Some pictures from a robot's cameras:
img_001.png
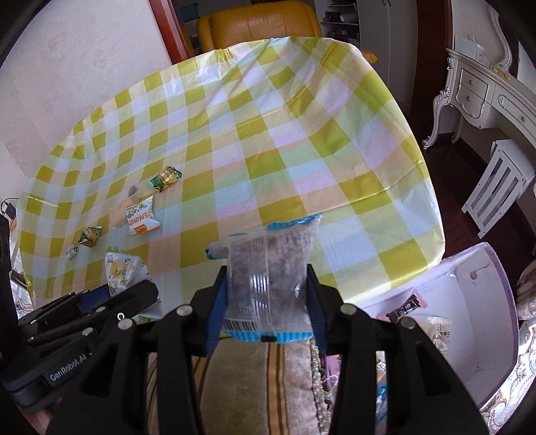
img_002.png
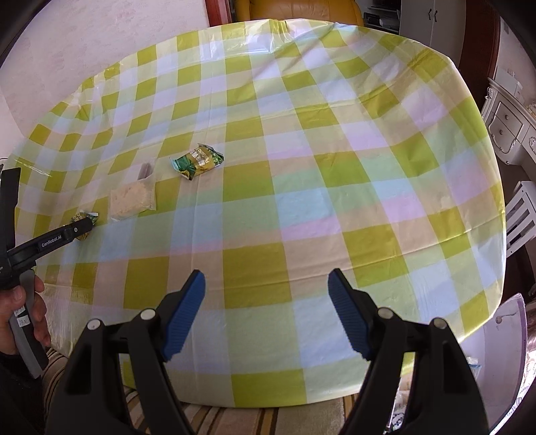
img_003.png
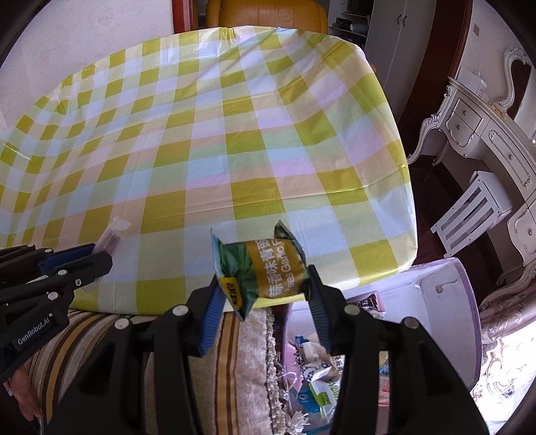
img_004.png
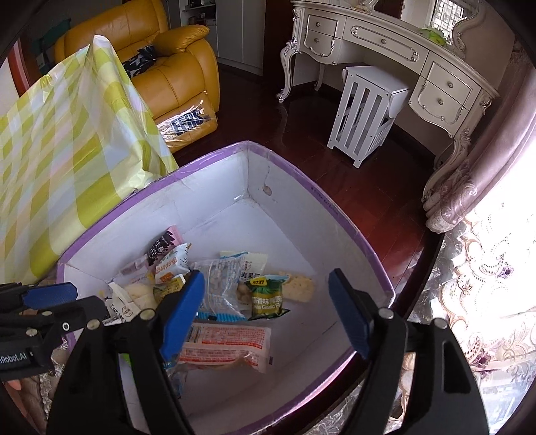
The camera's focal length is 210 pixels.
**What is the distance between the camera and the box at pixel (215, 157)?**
22.9 centimeters

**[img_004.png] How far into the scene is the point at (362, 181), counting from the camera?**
98.2 centimeters

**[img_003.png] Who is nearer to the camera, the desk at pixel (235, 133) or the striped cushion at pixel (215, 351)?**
The striped cushion

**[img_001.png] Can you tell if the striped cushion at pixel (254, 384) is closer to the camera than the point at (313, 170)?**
Yes

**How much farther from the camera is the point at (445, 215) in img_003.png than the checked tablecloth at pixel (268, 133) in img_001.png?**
47.6 centimeters

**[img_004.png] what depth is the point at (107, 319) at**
17.0 centimeters

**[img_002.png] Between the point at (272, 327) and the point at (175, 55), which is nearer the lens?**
The point at (272, 327)

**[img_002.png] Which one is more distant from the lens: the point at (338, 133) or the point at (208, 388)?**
The point at (338, 133)

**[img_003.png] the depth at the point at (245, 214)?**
22.4 centimeters

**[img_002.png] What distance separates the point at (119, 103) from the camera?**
34.7 centimeters

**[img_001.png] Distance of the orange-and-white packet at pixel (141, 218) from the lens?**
26.9 centimeters

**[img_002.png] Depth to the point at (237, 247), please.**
18.7 centimeters

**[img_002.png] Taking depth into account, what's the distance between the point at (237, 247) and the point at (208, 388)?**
13.1 centimeters

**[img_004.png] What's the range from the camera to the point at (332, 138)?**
101.5 centimeters

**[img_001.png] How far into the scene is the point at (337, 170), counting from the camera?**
27.6 centimeters

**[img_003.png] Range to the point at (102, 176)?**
25.4 centimeters

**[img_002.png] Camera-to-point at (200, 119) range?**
32.3 centimeters

